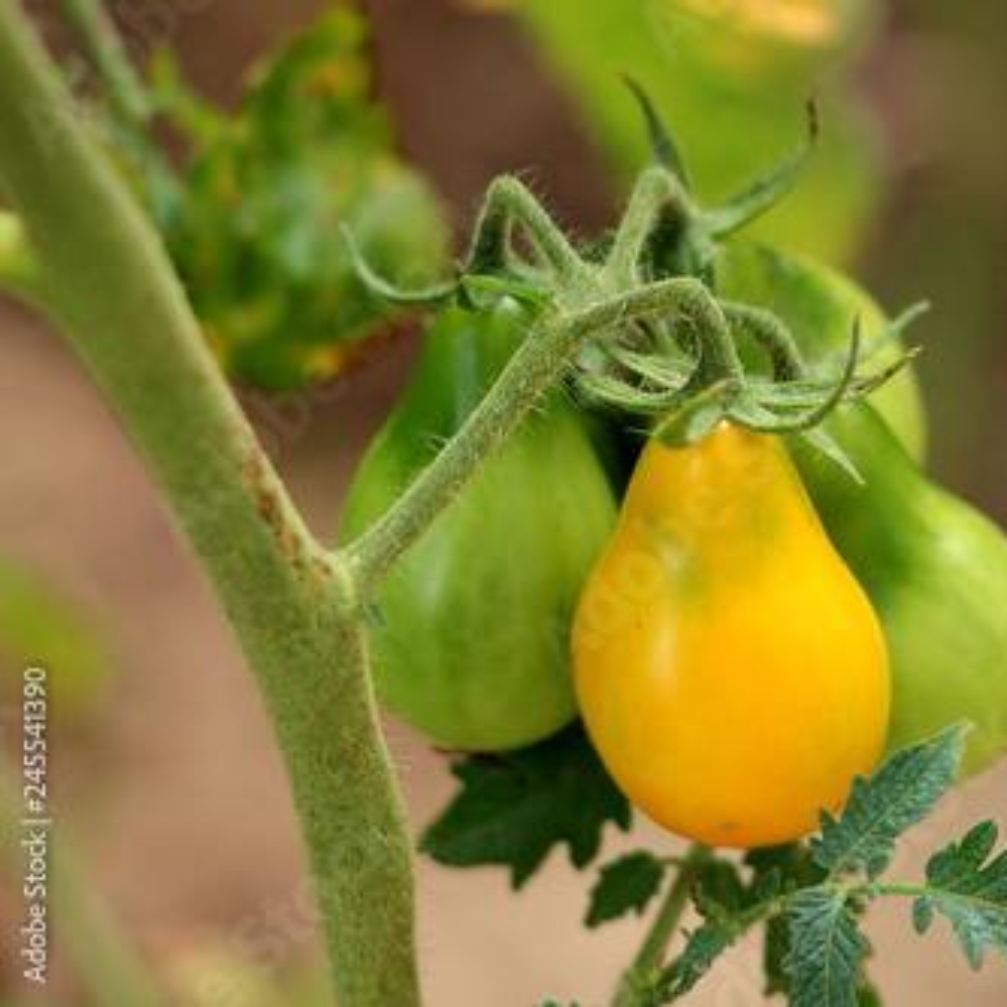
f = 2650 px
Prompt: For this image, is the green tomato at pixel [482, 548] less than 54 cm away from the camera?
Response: Yes.

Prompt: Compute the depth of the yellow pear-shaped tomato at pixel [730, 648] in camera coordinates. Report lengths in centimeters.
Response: Around 29.0 cm.

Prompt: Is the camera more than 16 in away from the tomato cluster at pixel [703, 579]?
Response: No.

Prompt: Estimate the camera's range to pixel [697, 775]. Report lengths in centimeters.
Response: Around 29.1 cm.

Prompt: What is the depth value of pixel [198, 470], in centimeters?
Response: Around 26.0 cm.

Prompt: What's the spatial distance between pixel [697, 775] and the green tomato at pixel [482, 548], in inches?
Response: Around 1.4 in.

